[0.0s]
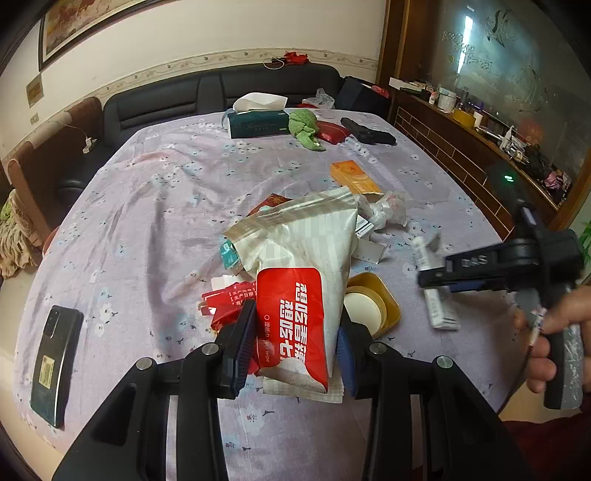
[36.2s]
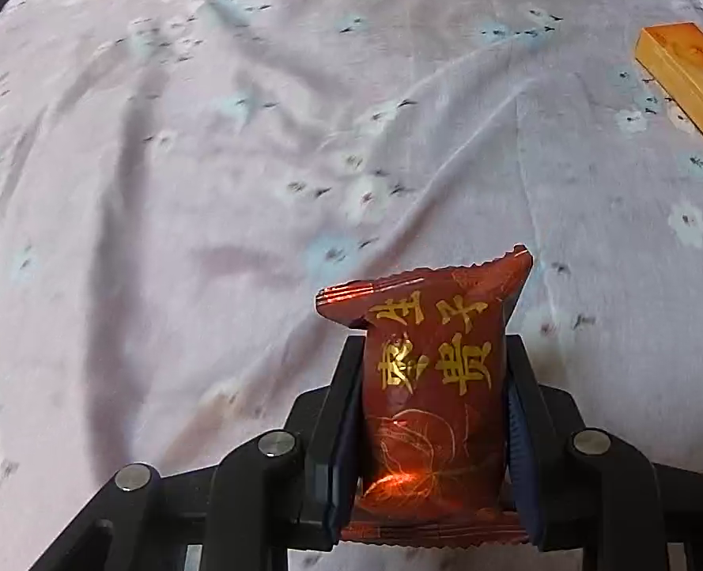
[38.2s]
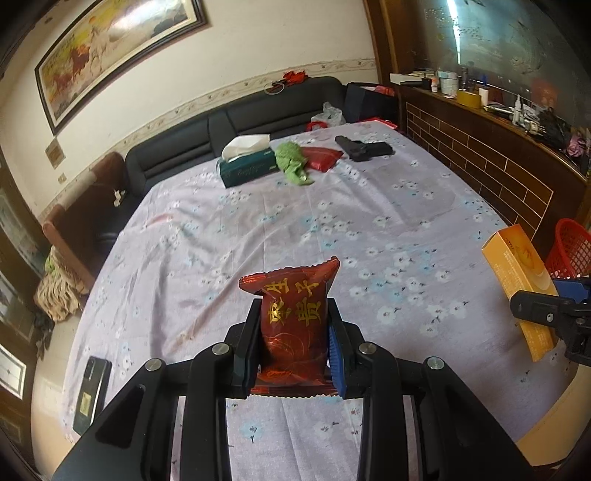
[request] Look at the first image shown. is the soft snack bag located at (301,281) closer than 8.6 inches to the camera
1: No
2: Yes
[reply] 2
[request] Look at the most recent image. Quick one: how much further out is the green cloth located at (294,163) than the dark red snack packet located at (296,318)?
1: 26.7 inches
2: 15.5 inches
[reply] 2
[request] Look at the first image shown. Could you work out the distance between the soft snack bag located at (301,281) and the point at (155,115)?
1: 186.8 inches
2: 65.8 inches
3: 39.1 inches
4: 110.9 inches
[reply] 2
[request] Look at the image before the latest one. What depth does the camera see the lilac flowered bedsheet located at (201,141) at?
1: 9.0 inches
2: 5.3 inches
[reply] 1
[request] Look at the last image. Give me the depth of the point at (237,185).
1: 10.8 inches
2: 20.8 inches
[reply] 2
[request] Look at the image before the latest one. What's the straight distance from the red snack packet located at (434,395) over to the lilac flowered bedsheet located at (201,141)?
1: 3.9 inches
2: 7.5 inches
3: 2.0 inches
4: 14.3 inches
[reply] 2
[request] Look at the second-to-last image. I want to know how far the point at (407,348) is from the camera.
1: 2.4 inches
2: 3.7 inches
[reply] 2
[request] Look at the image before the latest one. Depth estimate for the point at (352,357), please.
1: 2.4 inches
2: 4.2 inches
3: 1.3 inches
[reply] 2
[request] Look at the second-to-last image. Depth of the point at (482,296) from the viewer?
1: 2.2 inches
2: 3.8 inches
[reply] 2
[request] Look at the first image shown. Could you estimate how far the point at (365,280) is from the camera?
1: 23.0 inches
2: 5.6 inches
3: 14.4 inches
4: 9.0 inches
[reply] 4
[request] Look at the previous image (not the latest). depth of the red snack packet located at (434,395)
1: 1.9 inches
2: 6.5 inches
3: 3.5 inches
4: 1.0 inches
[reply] 3
